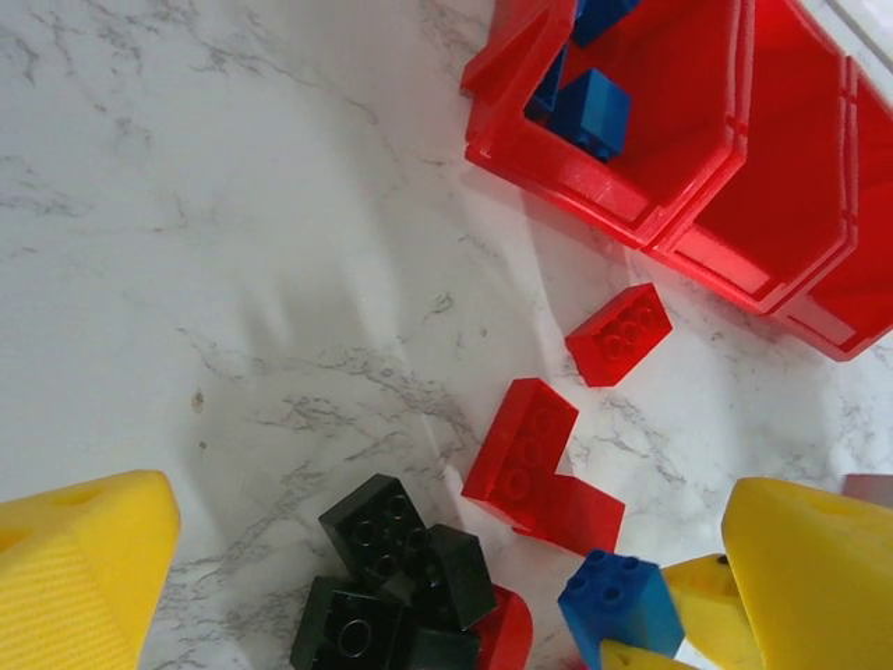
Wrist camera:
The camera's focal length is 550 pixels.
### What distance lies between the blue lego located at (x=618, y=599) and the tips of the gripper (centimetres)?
approximately 14.7 centimetres

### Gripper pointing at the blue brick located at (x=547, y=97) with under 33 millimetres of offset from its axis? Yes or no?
no

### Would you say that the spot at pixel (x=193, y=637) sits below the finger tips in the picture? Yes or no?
yes

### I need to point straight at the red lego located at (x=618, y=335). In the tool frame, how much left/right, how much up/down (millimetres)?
91 millimetres to the right, 75 millimetres down

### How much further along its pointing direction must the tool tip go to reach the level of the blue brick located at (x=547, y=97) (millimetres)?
approximately 242 millimetres

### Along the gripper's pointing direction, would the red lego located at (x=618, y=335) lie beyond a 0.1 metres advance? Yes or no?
yes

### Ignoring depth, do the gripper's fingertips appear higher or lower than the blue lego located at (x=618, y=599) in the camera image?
higher

